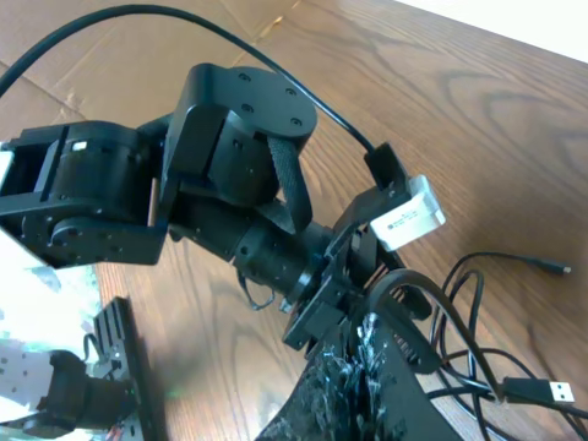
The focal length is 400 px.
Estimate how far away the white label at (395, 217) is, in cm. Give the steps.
True span ~ 4.2 cm
Opposite edges: (373, 230), (435, 197)
Span in the image = sqrt((435 - 373)**2 + (230 - 197)**2) = 70 px
Depth = focal length * true span / span in the image = 400 * 4.2 / 70 = 24.0 cm
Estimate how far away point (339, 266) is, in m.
0.243
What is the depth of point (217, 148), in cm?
21.1
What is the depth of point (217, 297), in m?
0.603
